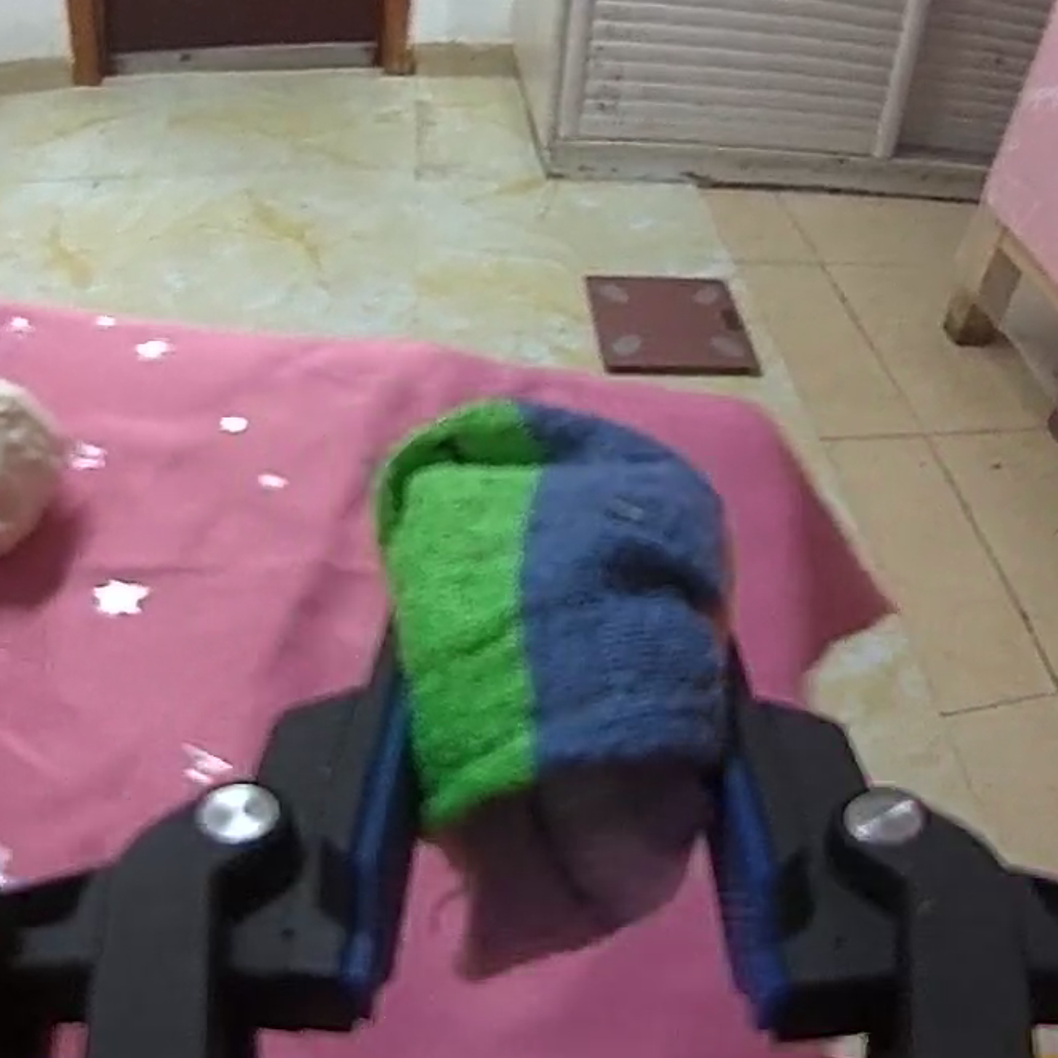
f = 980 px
breadth of the cloth at column 552, row 552 (inches): 1.2
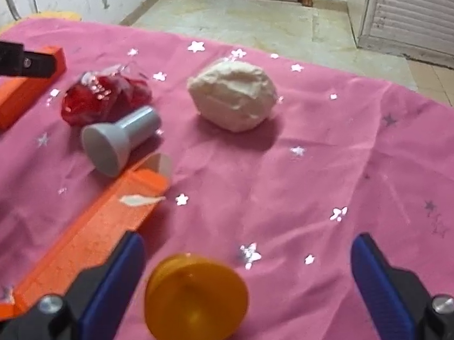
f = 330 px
breadth of the paper ball at column 230, row 92 (inches): 1.9
